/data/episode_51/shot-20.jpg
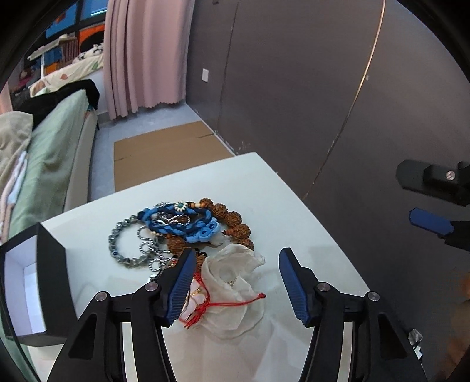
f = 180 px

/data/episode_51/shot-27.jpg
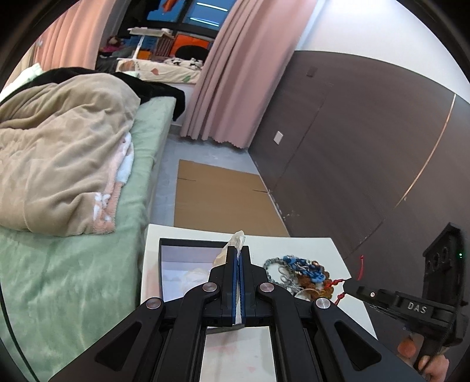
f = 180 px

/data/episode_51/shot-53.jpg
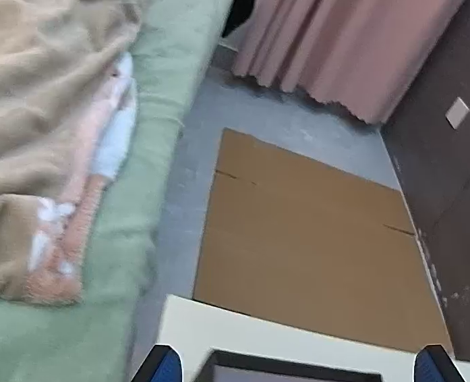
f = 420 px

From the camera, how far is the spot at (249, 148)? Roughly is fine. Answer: 130cm
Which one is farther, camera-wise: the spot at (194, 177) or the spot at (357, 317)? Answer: The spot at (194, 177)
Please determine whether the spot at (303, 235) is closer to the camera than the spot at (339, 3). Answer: Yes
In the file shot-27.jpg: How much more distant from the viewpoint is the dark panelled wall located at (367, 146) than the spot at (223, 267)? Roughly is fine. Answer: 55cm
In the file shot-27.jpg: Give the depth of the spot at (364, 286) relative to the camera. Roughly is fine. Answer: 15cm
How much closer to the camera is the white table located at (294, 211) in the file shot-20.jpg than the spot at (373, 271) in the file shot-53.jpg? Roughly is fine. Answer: 83cm
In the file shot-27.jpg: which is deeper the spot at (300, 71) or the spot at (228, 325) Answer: The spot at (300, 71)
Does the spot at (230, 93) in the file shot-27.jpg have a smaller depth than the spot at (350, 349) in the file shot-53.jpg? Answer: No
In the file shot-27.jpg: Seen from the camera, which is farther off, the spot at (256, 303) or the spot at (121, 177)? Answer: The spot at (121, 177)
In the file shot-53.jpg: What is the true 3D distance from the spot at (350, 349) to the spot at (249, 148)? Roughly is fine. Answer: 104cm
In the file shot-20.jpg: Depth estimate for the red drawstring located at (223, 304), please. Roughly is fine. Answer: 13cm
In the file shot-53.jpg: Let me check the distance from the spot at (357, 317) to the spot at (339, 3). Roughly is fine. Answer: 110cm
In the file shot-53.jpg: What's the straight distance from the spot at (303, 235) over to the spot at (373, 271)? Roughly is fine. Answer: 21cm
